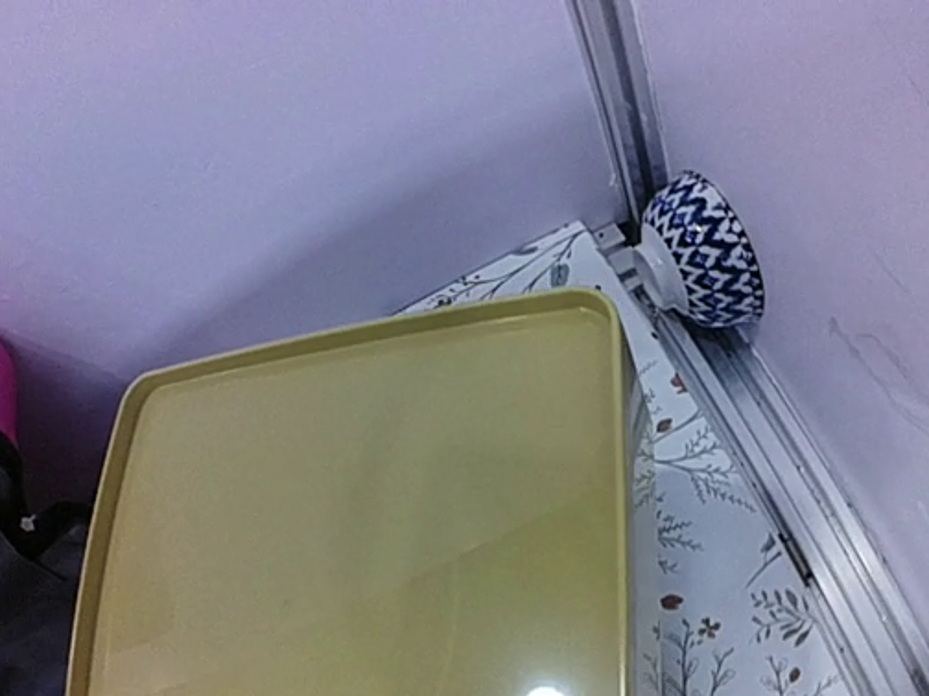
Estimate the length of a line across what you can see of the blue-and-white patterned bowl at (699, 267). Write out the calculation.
Actual span ≈ 10.0 cm
Edges: (670, 182), (718, 326)
Span in pixels = √((718 - 670)² + (326 - 182)²) = 152 px
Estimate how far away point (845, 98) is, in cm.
19.1
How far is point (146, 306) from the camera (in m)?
0.382
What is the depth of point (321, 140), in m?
0.340
